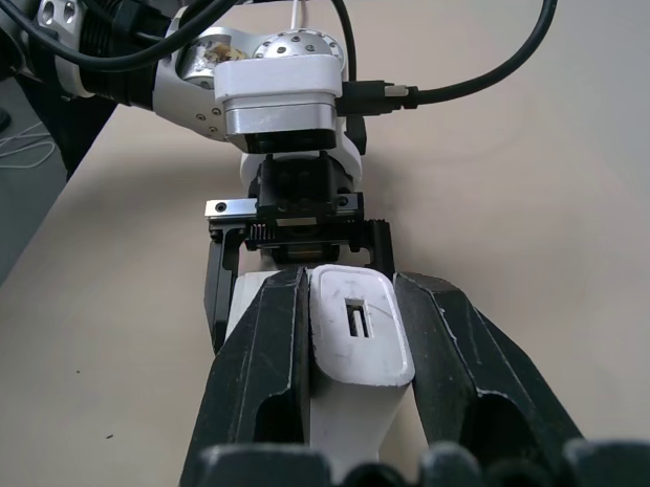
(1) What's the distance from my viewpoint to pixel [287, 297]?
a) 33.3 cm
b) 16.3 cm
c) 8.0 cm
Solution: c
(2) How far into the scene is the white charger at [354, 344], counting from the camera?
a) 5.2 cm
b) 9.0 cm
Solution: b
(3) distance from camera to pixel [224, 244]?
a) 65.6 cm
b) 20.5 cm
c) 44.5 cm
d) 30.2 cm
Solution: b
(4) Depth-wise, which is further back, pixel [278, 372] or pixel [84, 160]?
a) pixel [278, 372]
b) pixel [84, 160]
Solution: b
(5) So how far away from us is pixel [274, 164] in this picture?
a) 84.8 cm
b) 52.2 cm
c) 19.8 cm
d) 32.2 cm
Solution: c
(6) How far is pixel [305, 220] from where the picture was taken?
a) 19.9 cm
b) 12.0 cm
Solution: a
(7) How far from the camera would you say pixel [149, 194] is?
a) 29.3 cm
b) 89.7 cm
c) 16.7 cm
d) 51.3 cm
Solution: a
